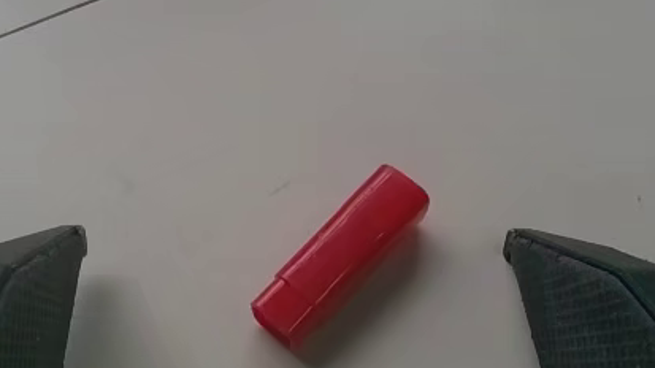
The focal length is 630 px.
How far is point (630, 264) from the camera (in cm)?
7.6
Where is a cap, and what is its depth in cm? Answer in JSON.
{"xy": [340, 253], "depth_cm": 9.7}
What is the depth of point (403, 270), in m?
0.105
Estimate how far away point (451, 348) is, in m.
0.098
